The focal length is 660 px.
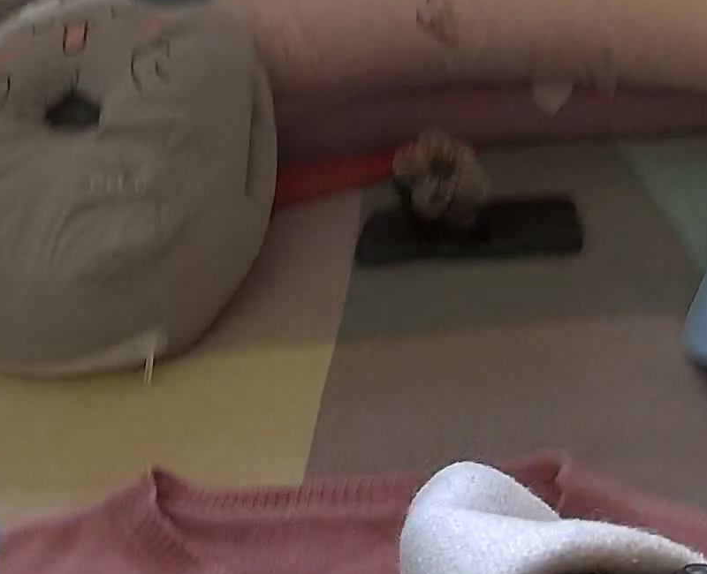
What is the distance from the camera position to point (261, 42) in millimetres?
511

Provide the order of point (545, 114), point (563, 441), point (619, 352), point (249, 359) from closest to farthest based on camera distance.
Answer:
point (563, 441) → point (619, 352) → point (249, 359) → point (545, 114)

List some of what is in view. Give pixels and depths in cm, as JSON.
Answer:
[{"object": "pink neckline", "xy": [232, 517], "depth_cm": 28.2}, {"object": "hair clip", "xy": [471, 230], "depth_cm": 45.1}, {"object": "grey cat-face cushion", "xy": [91, 225], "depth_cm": 40.2}]

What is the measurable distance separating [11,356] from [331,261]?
0.770 feet

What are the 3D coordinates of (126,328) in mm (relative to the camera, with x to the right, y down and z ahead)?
(-140, 25, 392)

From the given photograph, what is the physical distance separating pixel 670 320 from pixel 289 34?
13.97 inches

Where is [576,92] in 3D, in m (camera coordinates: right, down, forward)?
(0.201, -0.172, 0.540)

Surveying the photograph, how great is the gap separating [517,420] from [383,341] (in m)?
0.100

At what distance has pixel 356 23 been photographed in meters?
0.503

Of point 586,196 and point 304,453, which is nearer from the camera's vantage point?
point 304,453

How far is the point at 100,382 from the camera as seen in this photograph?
1.290 ft

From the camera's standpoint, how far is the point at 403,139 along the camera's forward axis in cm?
56.5

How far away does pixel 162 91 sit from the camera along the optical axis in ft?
1.417

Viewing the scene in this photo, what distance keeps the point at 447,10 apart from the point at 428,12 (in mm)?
16

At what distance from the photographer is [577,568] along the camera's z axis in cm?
8.7

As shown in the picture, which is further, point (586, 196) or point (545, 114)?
point (545, 114)

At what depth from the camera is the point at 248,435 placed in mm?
333

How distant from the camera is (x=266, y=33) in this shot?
510mm
